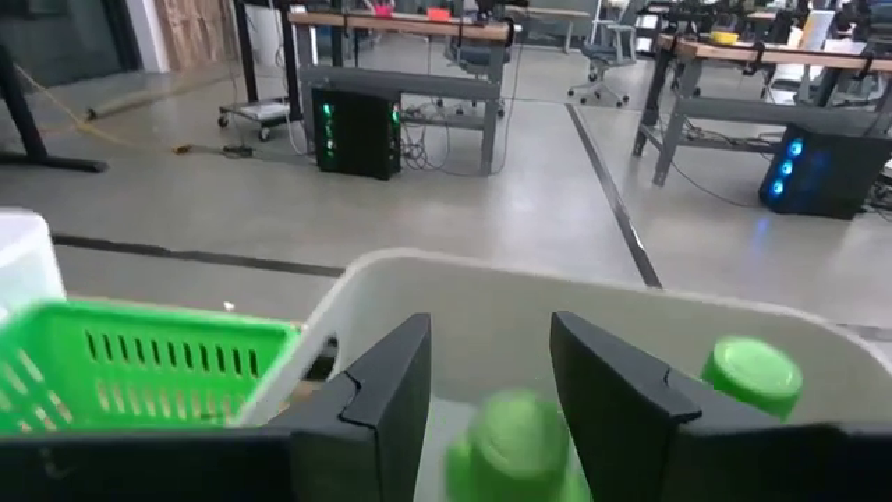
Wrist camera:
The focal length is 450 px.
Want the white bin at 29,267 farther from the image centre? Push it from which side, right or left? right
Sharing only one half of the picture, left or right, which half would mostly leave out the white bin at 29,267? right
